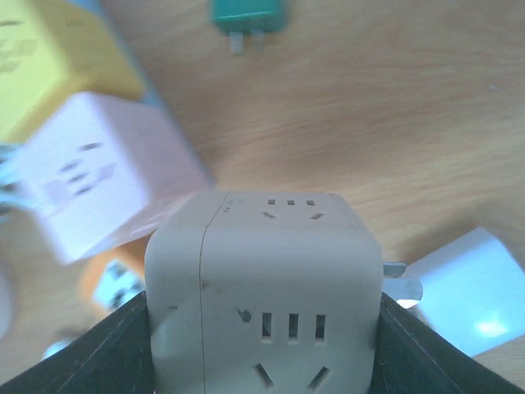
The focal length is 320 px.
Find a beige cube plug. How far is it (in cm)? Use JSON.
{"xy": [262, 280], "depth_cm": 7.2}
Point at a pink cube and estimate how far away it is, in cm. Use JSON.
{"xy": [107, 172], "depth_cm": 14.1}
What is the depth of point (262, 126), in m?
0.208
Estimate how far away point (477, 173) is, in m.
0.177
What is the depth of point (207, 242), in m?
0.074
